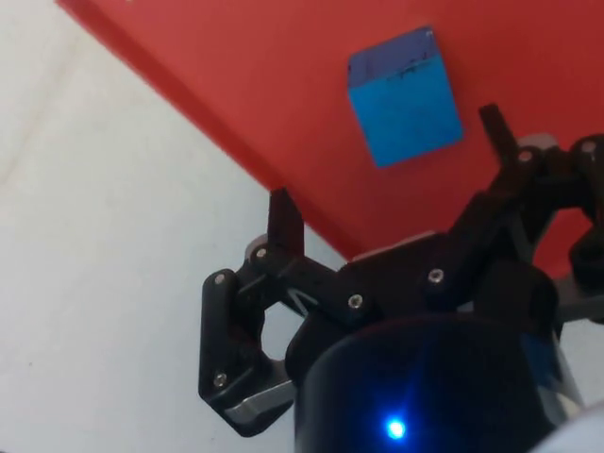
(1) Judging by the image, how wide do you think the large blue block at (405, 97) is?
Solution: 4.9 cm
(2) What is the distance between the camera and the large blue block at (405, 97)?
Solution: 29.7 cm
(3) Depth estimate for the red tray at (236, 85), please.
Solution: 35.3 cm
